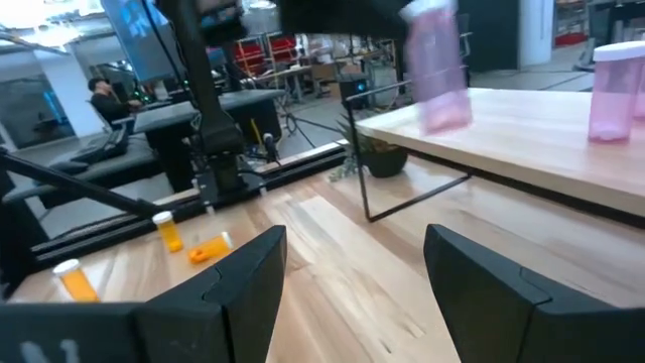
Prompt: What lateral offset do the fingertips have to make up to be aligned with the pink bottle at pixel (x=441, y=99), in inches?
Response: right by 1.8 in

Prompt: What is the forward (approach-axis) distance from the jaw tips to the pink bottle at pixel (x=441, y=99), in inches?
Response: 2.6 in

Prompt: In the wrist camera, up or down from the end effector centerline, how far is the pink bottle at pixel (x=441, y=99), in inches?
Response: up by 1.5 in

